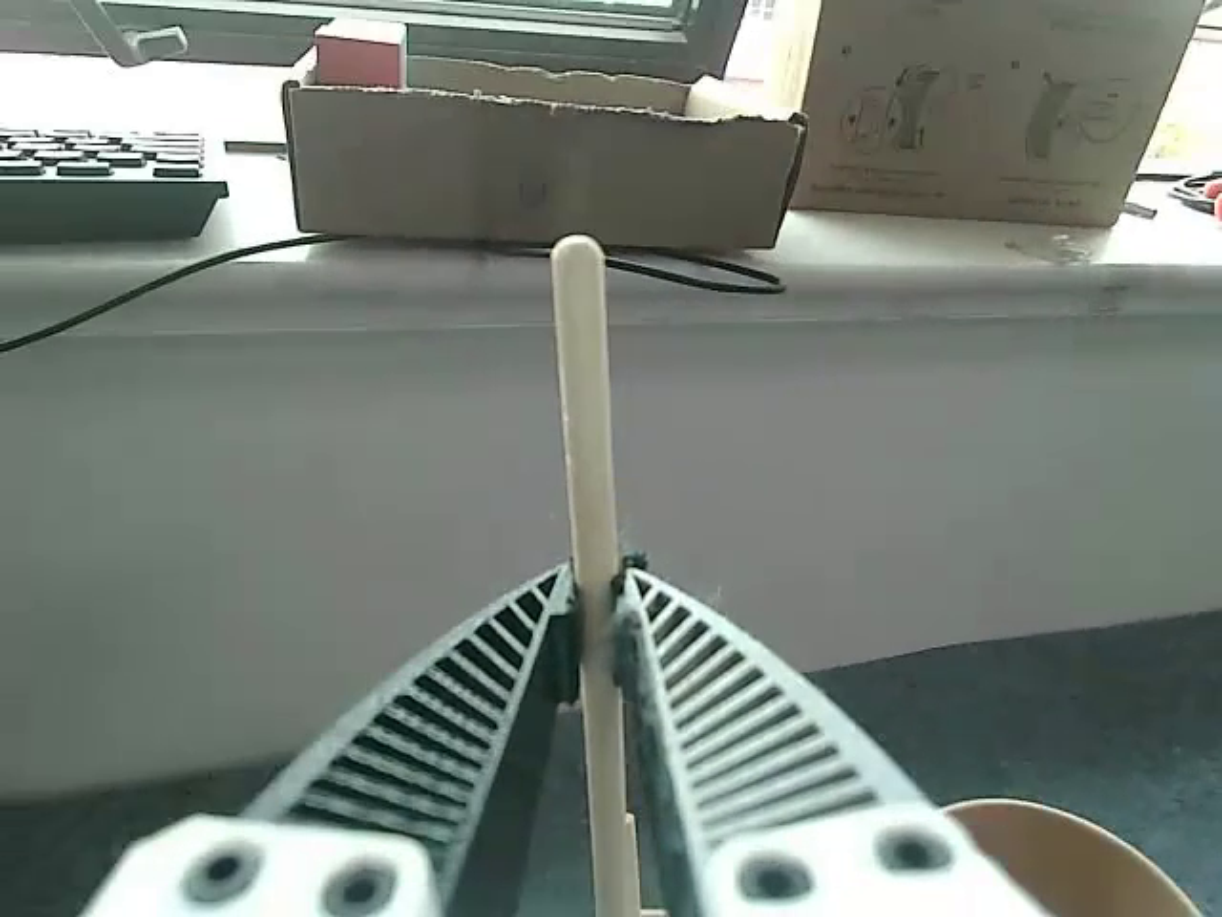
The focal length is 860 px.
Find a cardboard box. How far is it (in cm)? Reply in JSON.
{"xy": [537, 161], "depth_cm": 29.6}
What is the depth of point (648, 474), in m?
0.424
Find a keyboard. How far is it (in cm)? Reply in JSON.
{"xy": [96, 182], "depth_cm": 26.8}
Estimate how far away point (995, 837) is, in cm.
22.6
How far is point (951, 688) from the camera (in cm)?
53.3
